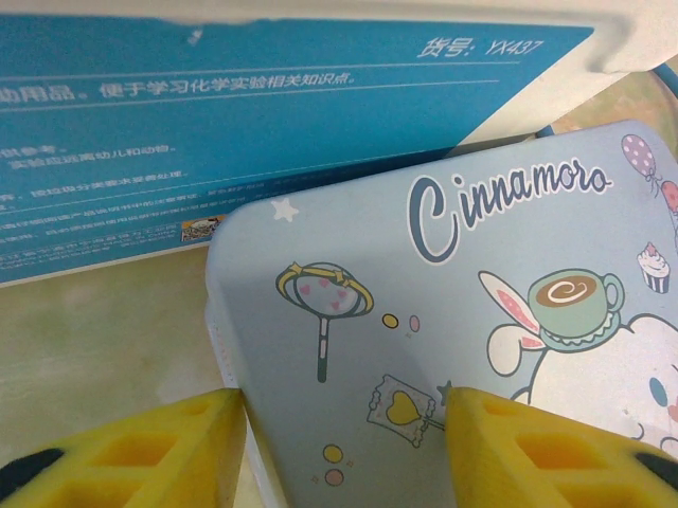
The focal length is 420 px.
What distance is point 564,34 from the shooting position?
3.30 inches

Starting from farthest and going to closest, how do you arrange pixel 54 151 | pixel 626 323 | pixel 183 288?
1. pixel 183 288
2. pixel 626 323
3. pixel 54 151

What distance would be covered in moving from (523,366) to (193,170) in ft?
0.30

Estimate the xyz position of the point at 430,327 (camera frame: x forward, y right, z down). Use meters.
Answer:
(0.096, 0.021, 0.017)

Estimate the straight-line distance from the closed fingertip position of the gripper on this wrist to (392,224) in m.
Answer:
0.04

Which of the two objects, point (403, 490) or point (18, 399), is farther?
point (18, 399)

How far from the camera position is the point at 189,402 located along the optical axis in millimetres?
83

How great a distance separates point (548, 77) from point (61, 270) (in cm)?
14.6

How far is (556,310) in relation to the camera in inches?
4.38

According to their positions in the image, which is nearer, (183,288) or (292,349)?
(292,349)

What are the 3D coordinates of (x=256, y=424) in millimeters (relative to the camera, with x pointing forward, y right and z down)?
(82, -16, 34)

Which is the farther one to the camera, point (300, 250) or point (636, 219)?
point (636, 219)

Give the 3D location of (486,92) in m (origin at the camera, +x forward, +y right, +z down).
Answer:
(0.100, 0.036, -0.039)

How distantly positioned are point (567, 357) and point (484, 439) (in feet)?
0.17

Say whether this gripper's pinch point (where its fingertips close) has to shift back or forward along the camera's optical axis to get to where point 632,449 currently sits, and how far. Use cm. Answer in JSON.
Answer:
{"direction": "back", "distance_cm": 3.0}

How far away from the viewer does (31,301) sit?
0.447ft

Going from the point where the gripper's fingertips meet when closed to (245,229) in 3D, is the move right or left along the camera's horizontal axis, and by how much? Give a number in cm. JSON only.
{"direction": "left", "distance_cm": 2.1}

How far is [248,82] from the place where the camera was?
0.07m

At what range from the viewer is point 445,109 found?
4.00 inches

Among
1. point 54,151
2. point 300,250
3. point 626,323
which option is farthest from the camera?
point 626,323

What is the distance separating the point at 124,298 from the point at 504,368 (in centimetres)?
12.5

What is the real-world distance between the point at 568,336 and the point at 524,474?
62 mm

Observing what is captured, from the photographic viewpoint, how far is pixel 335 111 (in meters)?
0.09

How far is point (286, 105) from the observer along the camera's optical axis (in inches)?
3.06

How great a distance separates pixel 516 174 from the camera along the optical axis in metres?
0.12

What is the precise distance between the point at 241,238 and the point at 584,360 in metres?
0.09

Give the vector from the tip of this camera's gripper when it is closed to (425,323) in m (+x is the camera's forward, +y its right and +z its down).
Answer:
(0.001, 0.019, -0.014)
